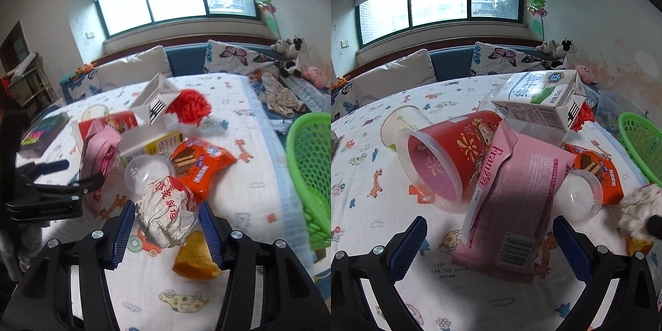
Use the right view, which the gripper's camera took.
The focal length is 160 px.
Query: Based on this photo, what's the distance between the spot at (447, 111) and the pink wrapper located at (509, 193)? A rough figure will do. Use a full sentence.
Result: The spot at (447, 111) and the pink wrapper located at (509, 193) are 252mm apart.
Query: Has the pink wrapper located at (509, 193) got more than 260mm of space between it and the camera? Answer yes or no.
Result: No.
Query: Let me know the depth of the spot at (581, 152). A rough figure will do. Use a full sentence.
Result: The spot at (581, 152) has a depth from the camera of 196mm.
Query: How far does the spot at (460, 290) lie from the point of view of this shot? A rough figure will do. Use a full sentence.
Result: In this image, the depth of the spot at (460, 290) is roughly 105mm.
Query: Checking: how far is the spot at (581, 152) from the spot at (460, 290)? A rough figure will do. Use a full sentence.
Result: The distance of the spot at (581, 152) from the spot at (460, 290) is about 219mm.
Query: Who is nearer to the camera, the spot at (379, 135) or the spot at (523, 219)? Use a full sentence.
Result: The spot at (379, 135) and the spot at (523, 219) differ in depth, and the closer of them is the spot at (523, 219).
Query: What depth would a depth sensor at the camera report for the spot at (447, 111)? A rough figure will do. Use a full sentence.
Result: The distance between the camera and the spot at (447, 111) comes out to 294mm.
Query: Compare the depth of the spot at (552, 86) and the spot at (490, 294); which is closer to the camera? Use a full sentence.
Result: Of the spot at (552, 86) and the spot at (490, 294), the shallower in depth is the spot at (490, 294).
